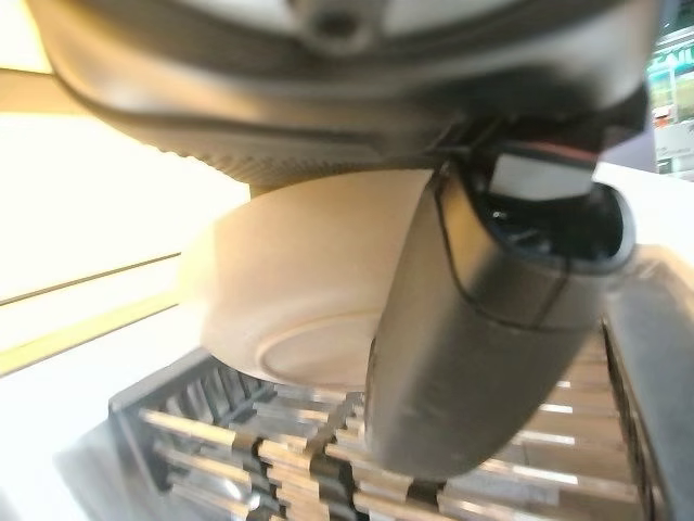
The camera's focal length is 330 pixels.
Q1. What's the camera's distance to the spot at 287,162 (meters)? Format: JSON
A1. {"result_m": 0.065}

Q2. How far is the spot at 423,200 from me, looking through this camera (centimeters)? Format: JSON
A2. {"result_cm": 6.1}

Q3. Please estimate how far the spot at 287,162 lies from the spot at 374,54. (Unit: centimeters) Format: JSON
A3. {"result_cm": 2.8}

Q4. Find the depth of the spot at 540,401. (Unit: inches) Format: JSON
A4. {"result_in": 2.7}

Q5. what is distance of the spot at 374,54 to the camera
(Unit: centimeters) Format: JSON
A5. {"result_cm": 4.3}

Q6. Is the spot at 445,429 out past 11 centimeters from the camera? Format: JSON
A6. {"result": false}

